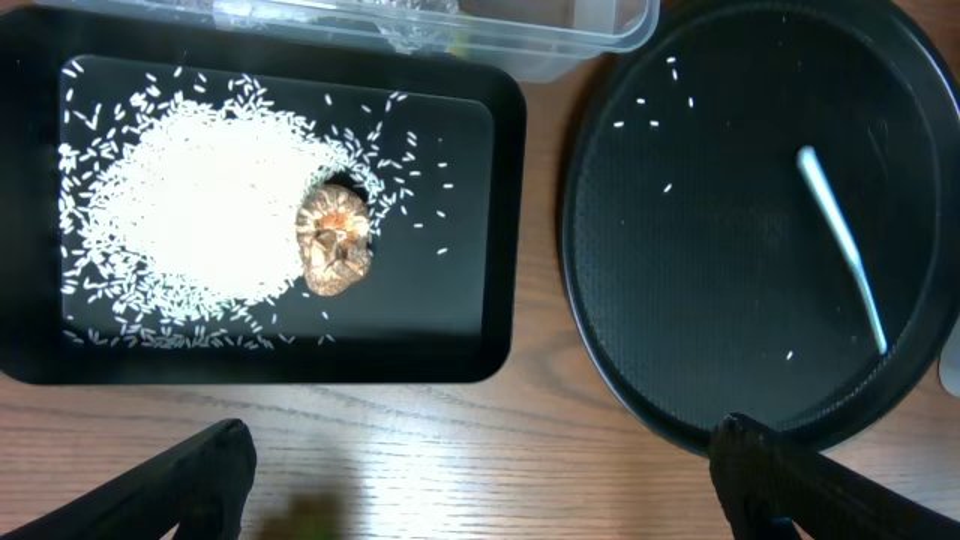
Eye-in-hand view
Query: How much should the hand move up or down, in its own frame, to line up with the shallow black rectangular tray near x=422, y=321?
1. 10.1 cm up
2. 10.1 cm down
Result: 2. 10.1 cm down
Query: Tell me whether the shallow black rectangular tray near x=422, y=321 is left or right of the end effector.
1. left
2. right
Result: 1. left
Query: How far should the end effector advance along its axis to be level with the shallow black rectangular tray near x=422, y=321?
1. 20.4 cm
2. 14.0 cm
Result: 1. 20.4 cm
